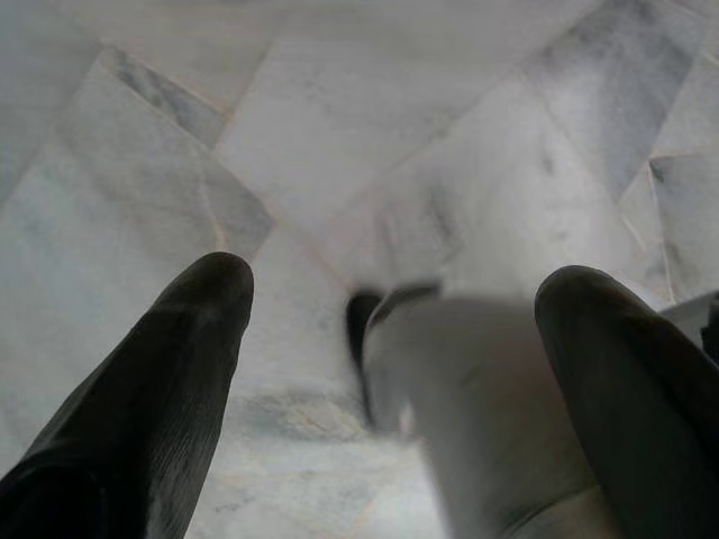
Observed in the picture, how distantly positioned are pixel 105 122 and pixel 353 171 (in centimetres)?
34.4

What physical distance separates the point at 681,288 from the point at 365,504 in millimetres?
554

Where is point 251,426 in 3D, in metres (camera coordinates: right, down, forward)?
(-0.156, 0.222, 0.637)

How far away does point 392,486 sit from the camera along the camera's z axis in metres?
0.65

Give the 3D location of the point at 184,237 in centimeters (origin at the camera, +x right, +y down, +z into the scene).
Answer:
(-24.4, -4.0, 62.7)

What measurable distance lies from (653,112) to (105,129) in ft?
2.53

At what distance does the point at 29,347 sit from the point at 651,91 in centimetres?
94.8

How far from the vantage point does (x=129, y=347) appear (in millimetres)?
65

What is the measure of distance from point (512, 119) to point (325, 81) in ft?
0.88

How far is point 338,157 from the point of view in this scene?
0.63m

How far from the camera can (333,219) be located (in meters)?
0.63

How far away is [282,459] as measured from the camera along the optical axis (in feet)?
2.10

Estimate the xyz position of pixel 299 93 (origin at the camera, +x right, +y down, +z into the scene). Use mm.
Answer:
(-87, -237, 626)

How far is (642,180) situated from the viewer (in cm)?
65.7

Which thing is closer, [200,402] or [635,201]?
[200,402]

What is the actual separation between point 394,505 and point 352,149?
50.4cm

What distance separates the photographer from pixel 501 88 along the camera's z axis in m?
0.64

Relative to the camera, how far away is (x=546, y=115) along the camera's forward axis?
2.118ft

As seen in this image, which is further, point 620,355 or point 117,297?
point 117,297

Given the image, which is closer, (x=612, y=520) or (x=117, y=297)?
(x=612, y=520)

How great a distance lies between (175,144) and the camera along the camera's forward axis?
2.044ft
